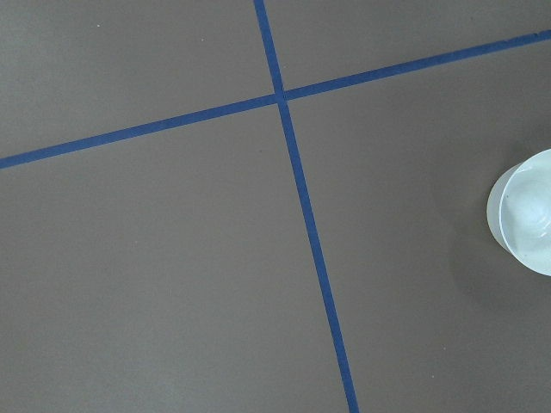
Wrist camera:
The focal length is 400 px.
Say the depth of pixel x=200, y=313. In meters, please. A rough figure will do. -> 0.41 m.
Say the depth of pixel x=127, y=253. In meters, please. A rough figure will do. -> 0.41 m.
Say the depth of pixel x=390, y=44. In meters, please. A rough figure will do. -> 0.40 m.
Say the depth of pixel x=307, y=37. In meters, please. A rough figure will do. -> 0.40 m.
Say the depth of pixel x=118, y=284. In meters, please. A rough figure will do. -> 0.41 m.
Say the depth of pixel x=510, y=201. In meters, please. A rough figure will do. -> 0.40 m.
